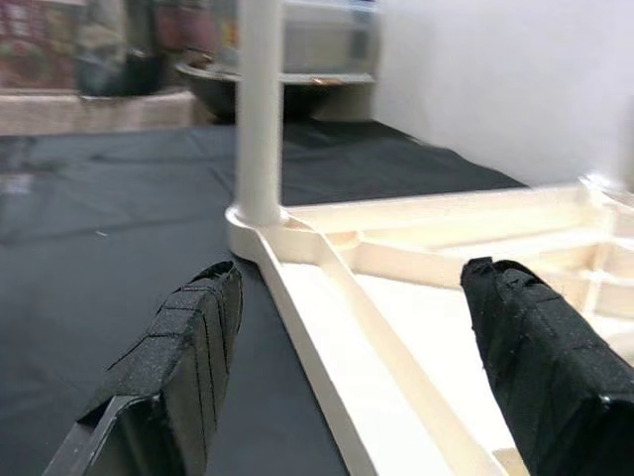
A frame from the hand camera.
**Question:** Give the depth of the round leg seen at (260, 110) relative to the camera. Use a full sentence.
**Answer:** In camera coordinates, the round leg seen at (260, 110) has a depth of 0.324 meters.

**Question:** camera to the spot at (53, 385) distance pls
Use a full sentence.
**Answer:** The spot at (53, 385) lies at roughly 0.232 meters from the camera.

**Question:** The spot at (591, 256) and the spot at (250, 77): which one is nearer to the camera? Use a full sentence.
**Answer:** In the depth comparison of the spot at (591, 256) and the spot at (250, 77), the closer one is the spot at (250, 77).

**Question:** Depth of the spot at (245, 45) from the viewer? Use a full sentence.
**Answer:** From where the picture was taken, the spot at (245, 45) is about 0.305 meters away.

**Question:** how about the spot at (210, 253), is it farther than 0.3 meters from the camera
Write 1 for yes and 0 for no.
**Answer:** 1

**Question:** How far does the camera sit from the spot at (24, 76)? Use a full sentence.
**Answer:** The distance from the camera to the spot at (24, 76) is 0.876 meters.

